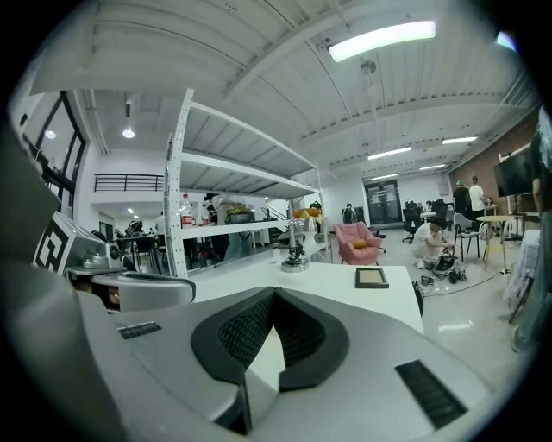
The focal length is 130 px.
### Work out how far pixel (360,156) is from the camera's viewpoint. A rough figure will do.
135 in

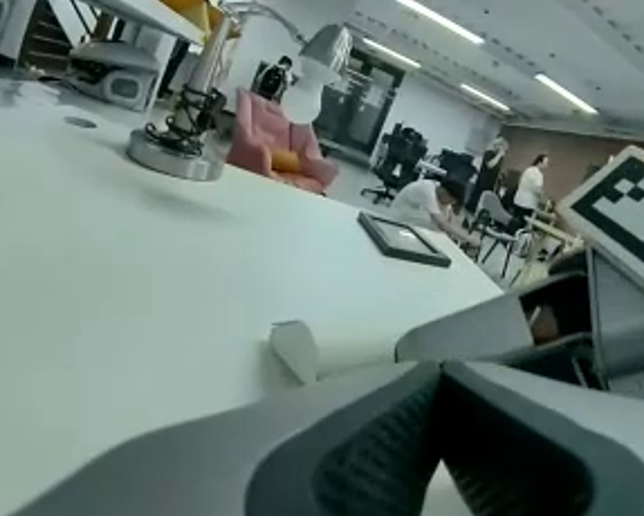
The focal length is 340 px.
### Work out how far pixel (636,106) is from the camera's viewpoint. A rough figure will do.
110 in

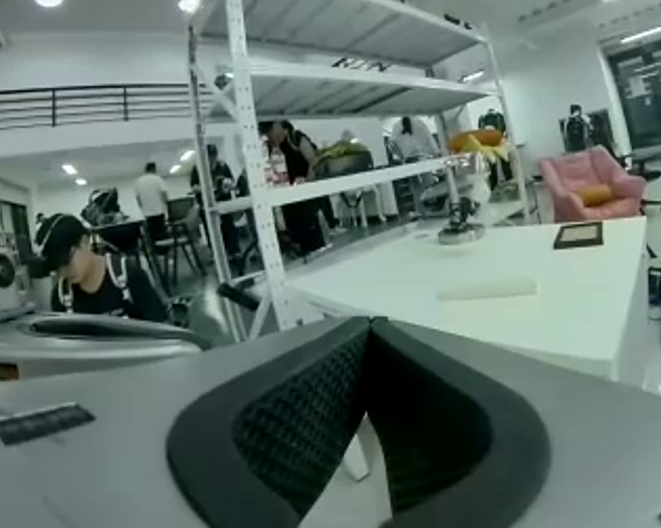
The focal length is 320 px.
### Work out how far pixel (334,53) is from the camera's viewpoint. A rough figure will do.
65 in

